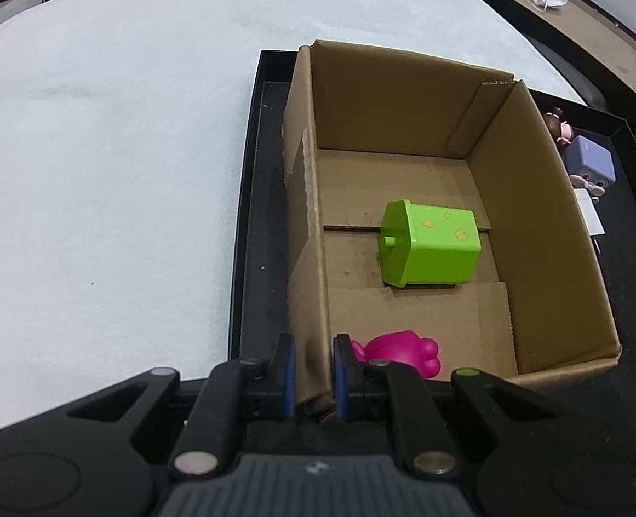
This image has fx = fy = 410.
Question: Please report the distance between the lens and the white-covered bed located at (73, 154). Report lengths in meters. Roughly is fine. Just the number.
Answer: 0.29

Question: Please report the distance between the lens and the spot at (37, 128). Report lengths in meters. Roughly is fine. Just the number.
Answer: 0.29

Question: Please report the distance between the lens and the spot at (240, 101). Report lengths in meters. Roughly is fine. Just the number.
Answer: 0.33

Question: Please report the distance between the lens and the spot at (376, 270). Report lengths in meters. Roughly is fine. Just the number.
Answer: 0.26

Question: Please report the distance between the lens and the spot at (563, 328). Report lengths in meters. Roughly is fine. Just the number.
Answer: 0.20

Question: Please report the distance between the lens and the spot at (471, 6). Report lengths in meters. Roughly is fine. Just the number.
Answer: 0.47

